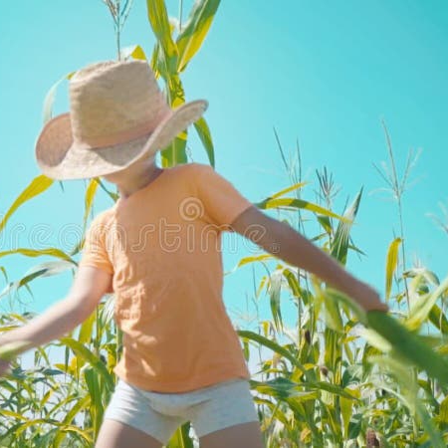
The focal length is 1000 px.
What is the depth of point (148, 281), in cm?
152.2
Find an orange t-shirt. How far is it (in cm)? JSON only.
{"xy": [171, 279], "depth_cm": 150.7}
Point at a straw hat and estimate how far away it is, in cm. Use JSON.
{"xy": [110, 121], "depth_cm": 156.2}
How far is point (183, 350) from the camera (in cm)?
149.2
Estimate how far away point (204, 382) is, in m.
1.476
